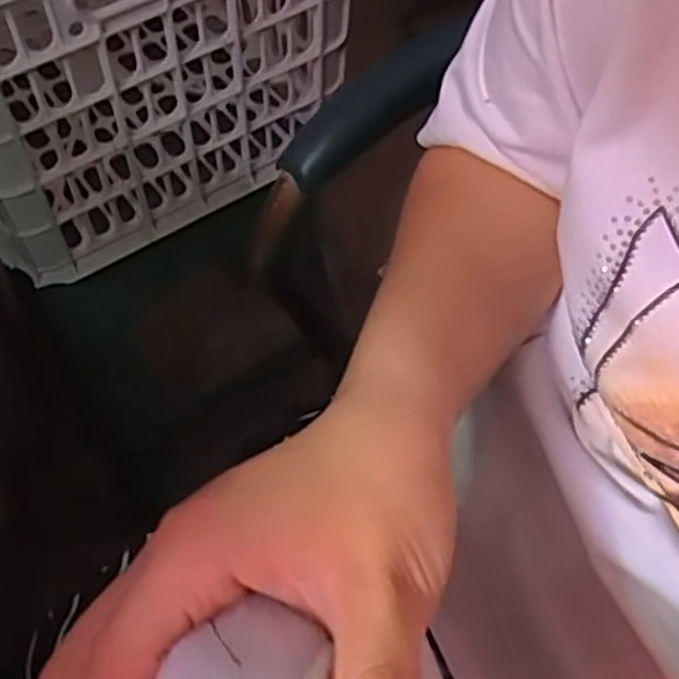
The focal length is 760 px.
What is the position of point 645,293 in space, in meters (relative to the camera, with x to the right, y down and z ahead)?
(0.095, -0.015, 0.250)

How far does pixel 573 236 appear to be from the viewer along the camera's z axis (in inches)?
10.29

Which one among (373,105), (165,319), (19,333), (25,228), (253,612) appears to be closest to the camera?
(253,612)

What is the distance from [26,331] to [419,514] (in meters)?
0.662

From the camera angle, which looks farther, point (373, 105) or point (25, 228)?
point (25, 228)

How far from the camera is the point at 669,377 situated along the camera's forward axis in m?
0.260

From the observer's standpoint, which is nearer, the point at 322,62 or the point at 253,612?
the point at 253,612

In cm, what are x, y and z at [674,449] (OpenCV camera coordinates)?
(10.9, 3.5, 26.3)

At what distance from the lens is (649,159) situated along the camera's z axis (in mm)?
232

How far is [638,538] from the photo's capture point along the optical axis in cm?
28.2

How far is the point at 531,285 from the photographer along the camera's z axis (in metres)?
0.327

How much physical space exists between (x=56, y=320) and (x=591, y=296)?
636 mm

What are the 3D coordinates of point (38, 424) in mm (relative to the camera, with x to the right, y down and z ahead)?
(-333, 93, 805)

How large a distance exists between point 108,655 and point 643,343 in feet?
0.624

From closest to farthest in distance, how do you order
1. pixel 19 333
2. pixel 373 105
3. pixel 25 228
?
1. pixel 373 105
2. pixel 25 228
3. pixel 19 333

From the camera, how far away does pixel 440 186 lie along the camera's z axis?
33.5cm

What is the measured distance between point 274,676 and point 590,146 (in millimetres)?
174

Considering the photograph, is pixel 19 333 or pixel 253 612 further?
pixel 19 333

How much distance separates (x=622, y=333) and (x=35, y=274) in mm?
474

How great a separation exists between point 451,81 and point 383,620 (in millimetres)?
246

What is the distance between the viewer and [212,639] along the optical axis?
0.168m

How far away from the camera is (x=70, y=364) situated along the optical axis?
80.2 centimetres

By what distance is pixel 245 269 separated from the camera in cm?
84.1
